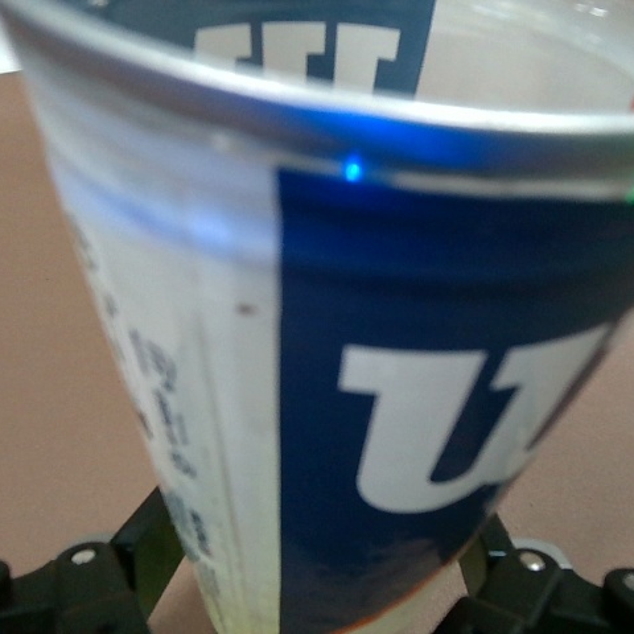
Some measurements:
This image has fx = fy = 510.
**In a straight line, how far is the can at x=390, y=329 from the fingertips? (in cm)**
~13.0 centimeters

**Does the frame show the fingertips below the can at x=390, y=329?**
yes

